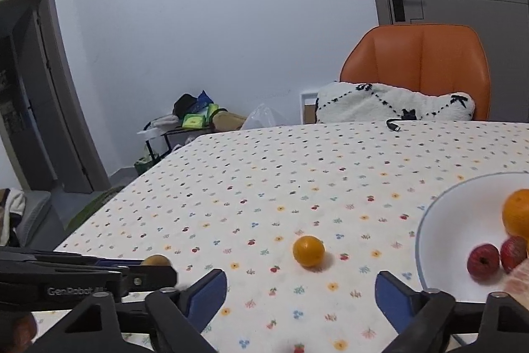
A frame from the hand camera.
**open gripper how much for the small orange fruit at [307, 251]?
[a] 26 mm
[b] 55 mm
[c] 81 mm
[d] 38 mm**
a

**At what distance from the camera does the small orange fruit at [307, 251] appear?
[a] 235 mm
[b] 98 mm
[c] 152 mm**
a

**Estimate depth: the white plate.
[a] 58 mm
[b] 112 mm
[c] 417 mm
[d] 216 mm**
d

**I'd like the distance from the camera to the brown fruit at [156, 260].
[a] 104 mm
[b] 215 mm
[c] 444 mm**
b

